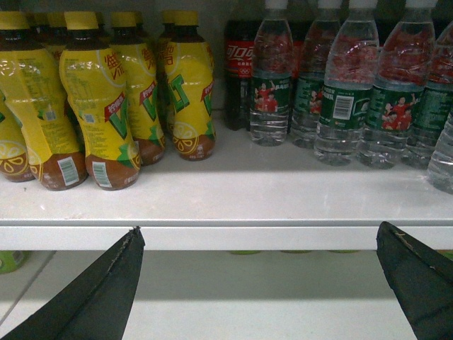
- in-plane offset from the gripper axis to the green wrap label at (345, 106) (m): right 0.14 and down 0.04
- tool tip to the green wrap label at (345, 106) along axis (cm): 30
